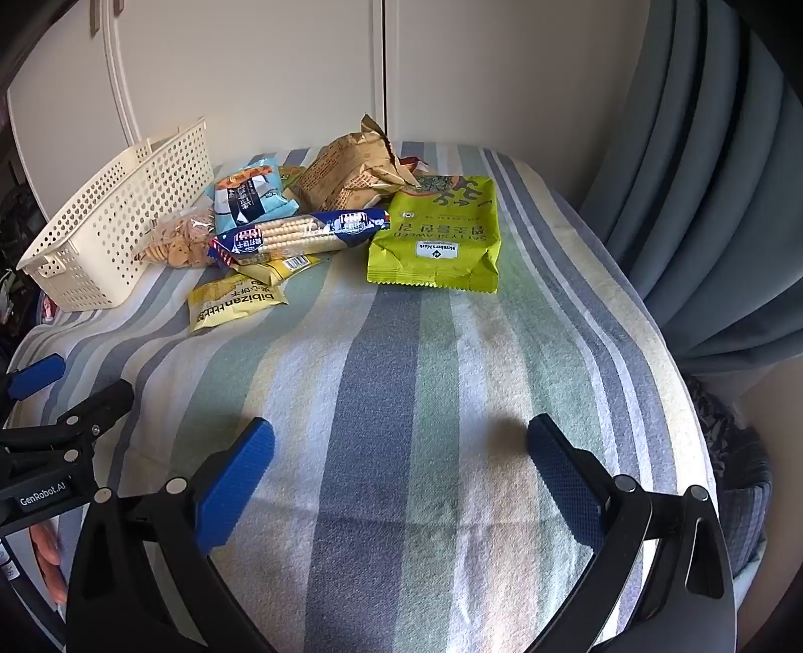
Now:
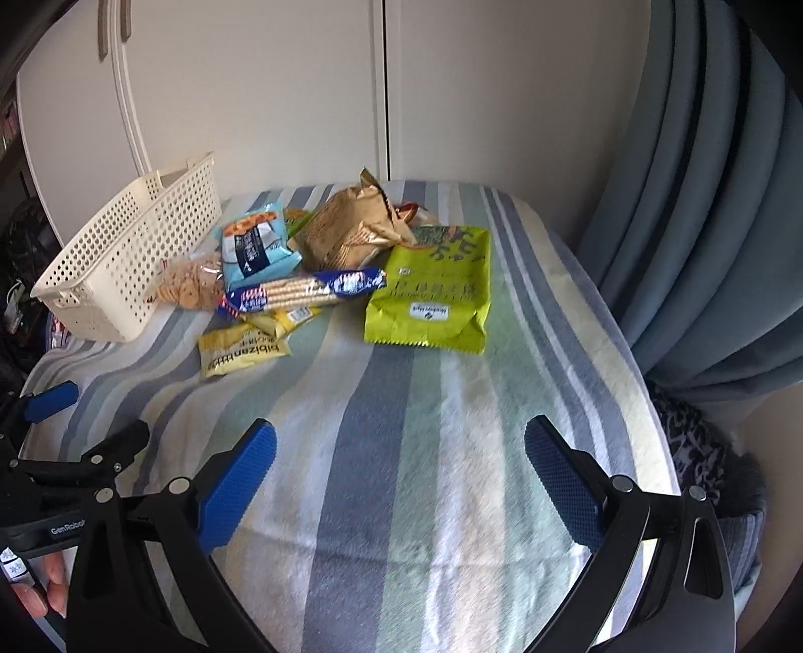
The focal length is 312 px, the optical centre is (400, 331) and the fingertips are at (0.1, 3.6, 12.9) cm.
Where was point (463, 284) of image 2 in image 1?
[471, 225]
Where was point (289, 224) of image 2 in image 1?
[285, 179]
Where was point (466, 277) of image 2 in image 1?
[473, 220]
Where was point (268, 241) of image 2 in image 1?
[263, 190]
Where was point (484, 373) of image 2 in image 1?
[498, 314]
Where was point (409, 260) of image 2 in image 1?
[412, 205]
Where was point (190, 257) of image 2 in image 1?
[180, 214]
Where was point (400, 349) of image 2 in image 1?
[406, 292]
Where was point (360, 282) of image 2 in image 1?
[362, 222]
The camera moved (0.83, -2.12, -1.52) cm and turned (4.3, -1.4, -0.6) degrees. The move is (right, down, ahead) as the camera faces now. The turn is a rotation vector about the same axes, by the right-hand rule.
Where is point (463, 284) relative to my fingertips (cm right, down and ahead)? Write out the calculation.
In image 1: (471, 225)
Lens distortion: too large to triangulate
Depth by eye ~ 20.8 cm
Right of the camera ~ 4.4 cm
Down from the camera ~ -3.3 cm
Offset = (right, down, depth) - fingertips = (4.4, -3.3, 20.8) - (0.1, 3.6, 12.9) = (4.3, -6.9, 7.9) cm
If I closed now, would that point be between the fingertips? no
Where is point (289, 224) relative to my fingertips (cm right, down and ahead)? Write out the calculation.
In image 1: (285, 179)
Lens distortion: too large to triangulate
Depth by eye ~ 30.3 cm
Right of the camera ~ -11.8 cm
Down from the camera ~ -11.4 cm
Offset = (right, down, depth) - fingertips = (-11.8, -11.4, 30.3) - (0.1, 3.6, 12.9) = (-11.9, -15.0, 17.4) cm
If I closed now, would that point be between the fingertips? no
